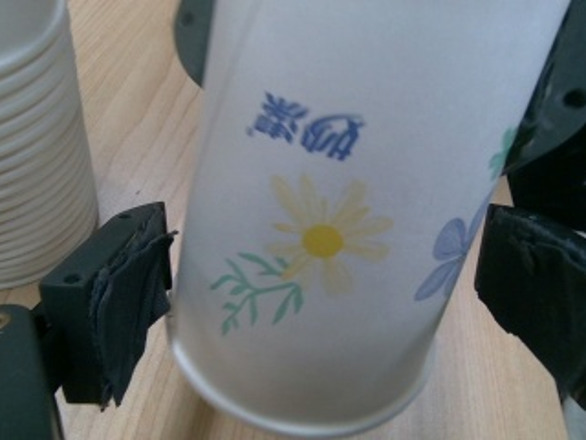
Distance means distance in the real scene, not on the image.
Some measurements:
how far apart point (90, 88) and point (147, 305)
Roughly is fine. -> Straight line: 18 centimetres.
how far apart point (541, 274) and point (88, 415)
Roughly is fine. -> Straight line: 14 centimetres.
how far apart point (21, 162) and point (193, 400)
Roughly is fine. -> Straight line: 10 centimetres.
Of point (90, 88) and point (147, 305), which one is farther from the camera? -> Point (90, 88) is the farther one.
